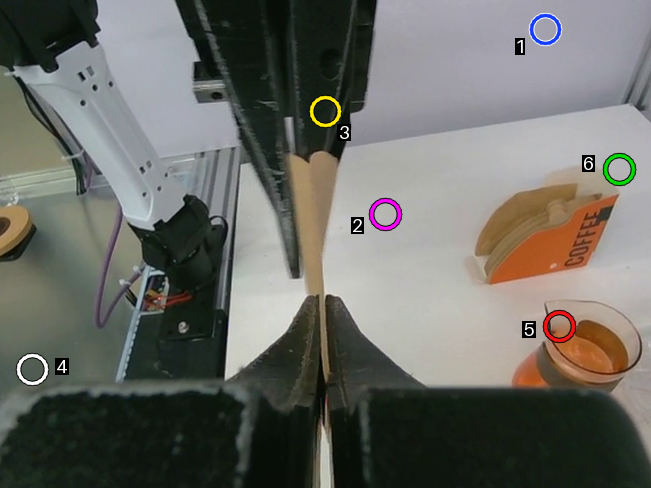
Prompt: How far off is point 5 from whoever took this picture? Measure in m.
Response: 0.396 m.

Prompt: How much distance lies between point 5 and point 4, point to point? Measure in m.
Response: 0.629 m.

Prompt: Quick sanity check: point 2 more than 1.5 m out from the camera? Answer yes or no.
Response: No.

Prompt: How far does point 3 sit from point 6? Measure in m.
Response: 0.693 m.

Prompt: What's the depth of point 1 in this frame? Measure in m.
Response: 0.704 m.

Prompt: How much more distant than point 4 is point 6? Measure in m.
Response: 0.098 m.

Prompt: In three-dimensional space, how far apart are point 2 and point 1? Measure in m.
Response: 0.392 m.

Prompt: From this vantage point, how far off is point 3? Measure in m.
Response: 0.154 m.

